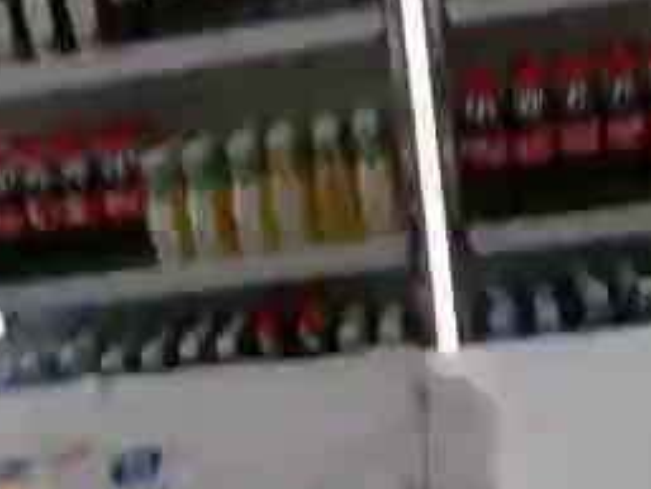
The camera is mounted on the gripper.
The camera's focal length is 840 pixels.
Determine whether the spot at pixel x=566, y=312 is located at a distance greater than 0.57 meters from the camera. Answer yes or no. yes
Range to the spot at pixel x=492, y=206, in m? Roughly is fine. 1.4 meters
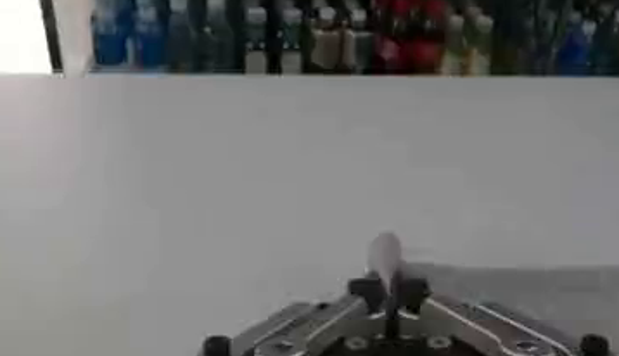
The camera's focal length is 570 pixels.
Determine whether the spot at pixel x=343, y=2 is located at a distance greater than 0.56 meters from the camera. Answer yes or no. yes
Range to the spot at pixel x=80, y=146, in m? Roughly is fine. 0.3 meters
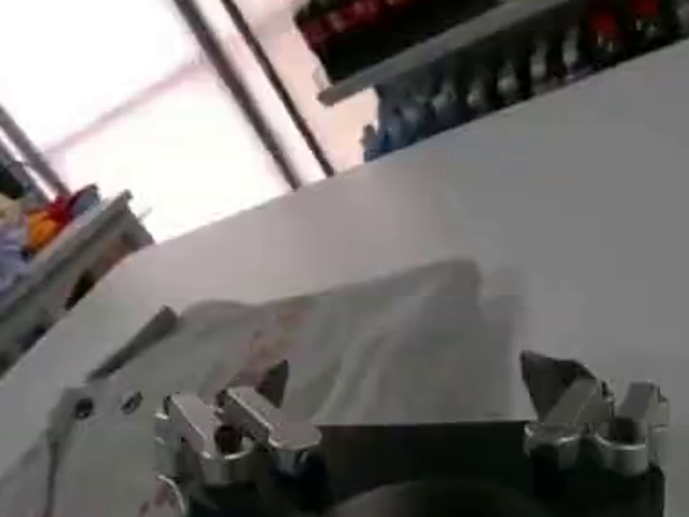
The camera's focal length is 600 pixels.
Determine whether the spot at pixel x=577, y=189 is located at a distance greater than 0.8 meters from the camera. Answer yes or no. no
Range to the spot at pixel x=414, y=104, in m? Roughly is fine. 1.4 meters
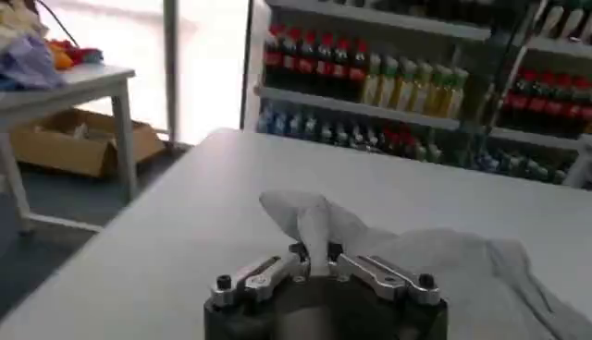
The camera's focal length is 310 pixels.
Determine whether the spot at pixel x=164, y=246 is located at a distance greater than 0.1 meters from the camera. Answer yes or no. yes
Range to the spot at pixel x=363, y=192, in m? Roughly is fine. 0.5 meters
